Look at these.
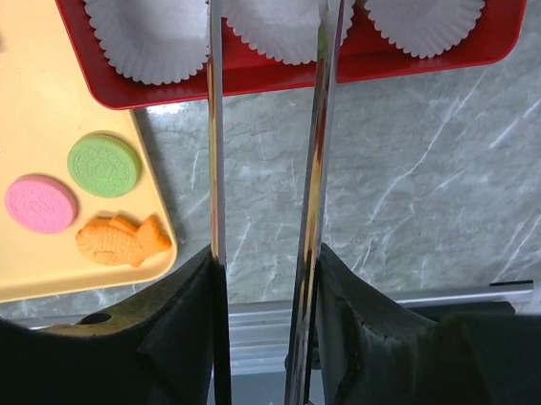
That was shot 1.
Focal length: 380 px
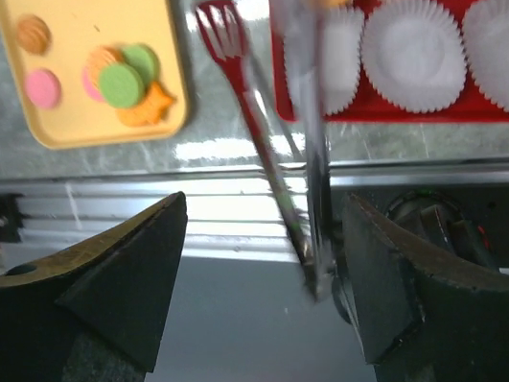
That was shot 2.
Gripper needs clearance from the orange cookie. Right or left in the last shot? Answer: right
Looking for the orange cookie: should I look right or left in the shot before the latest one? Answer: left
